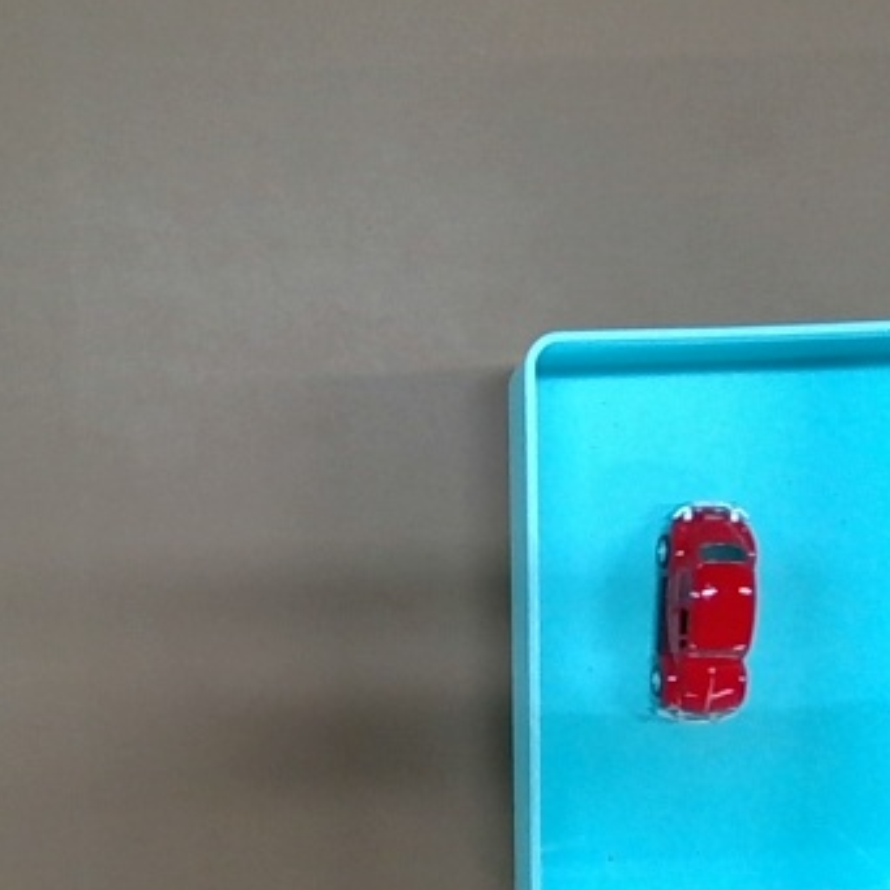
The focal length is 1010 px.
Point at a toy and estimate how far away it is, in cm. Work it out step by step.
Pixel: (708, 546)
Endpoints: (702, 719), (707, 505)
Size in pixels = √((707 − 702)² + (719 − 505)²) = 214 px
True size ≈ 11.1 cm
Depth = focal length × true size / size in pixels = 1010 × 11.1 / 214 = 52.4 cm
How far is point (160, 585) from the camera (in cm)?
54.5
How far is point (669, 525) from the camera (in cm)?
53.1
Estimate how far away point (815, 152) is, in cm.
51.4
